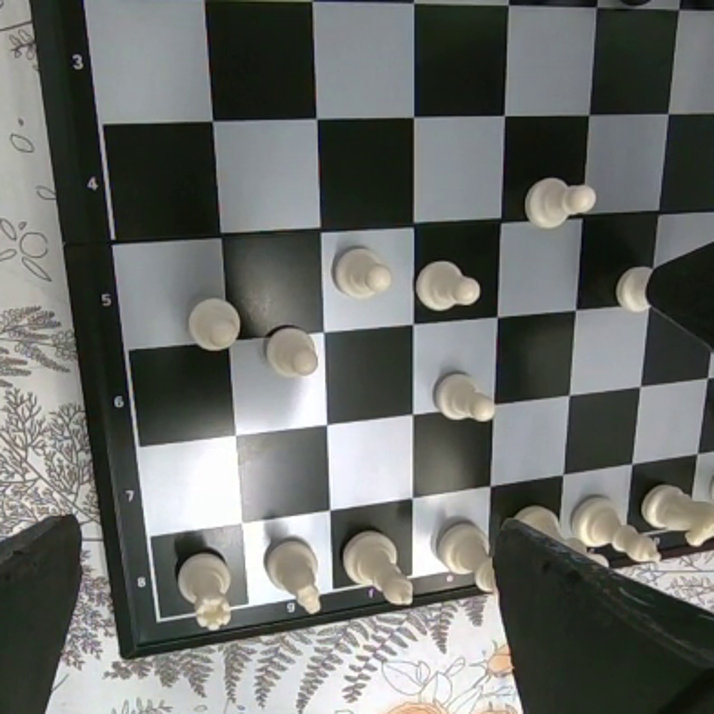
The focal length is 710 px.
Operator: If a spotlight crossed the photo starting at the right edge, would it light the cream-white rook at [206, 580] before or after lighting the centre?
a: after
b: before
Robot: a: after
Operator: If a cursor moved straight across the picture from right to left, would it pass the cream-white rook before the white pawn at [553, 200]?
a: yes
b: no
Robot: b: no
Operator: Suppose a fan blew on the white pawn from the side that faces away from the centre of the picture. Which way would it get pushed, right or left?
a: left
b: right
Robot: a: left
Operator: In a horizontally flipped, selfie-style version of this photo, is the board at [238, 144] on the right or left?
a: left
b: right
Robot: b: right
